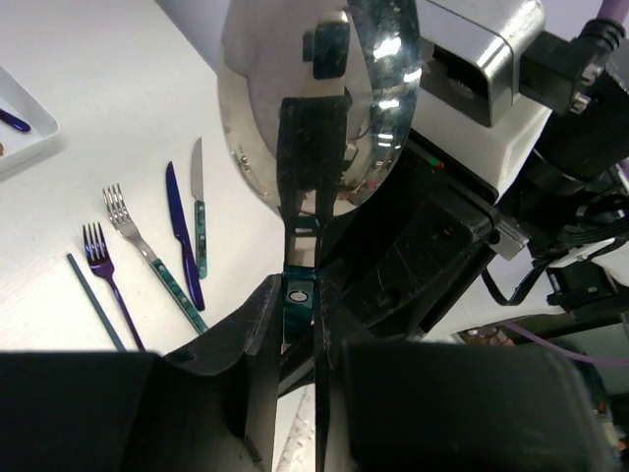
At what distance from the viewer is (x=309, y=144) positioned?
0.324 feet

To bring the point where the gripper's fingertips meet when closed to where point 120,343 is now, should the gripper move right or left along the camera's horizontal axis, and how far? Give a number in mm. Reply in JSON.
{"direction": "left", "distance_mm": 190}

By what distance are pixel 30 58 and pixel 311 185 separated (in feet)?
1.665

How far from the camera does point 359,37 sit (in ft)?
0.270

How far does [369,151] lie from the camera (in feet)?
0.325

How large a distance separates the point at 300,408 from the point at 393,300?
44.4 centimetres

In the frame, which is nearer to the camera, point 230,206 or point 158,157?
point 158,157

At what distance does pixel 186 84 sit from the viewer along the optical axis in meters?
0.623

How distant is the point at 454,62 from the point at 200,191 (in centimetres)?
48.5

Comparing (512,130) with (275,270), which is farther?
(275,270)

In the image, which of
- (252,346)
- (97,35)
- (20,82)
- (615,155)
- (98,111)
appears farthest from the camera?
(97,35)

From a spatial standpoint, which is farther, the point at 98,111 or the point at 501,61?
the point at 98,111

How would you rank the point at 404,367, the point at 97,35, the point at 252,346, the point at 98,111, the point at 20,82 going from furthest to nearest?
the point at 97,35
the point at 98,111
the point at 20,82
the point at 252,346
the point at 404,367

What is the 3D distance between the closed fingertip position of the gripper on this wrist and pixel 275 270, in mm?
462

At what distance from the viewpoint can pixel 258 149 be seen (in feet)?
0.351

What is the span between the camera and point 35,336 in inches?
13.52

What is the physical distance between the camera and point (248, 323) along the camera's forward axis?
95 millimetres

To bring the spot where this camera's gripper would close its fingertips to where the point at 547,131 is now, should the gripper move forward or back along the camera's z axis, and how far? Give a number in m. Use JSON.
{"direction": "forward", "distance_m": 0.019}

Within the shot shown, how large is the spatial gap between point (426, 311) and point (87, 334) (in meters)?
0.347

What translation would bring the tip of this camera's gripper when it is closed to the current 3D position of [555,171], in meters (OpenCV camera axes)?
(0.119, -0.050, 0.027)

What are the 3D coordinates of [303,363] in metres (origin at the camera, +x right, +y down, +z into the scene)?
(-0.003, 0.049, 0.154)

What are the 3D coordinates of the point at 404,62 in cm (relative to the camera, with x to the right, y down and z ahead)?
(2.1, -4.0, 8.6)

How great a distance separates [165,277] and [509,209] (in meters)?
0.382

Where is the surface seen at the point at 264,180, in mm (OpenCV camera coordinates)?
(-13, -18, 113)

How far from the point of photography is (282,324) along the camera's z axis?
138mm

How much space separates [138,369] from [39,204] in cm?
44.4

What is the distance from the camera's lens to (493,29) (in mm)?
101
